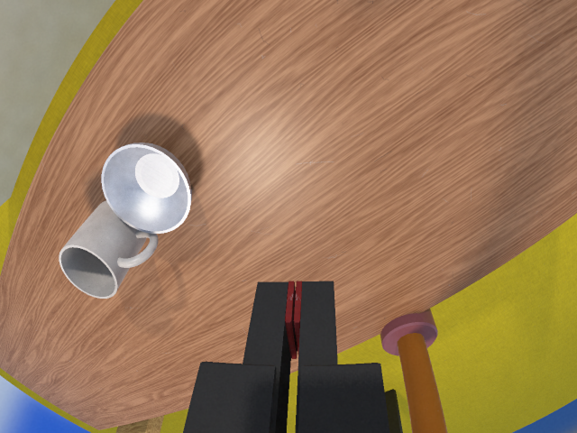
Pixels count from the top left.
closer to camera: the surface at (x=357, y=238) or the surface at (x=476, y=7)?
The surface at (x=476, y=7)

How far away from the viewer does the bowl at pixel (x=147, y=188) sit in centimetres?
35.1 cm

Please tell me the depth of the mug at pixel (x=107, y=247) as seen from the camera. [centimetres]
31.1 cm

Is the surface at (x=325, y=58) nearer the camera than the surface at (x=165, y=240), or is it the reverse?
The surface at (x=325, y=58)

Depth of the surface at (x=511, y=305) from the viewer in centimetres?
139.4 cm

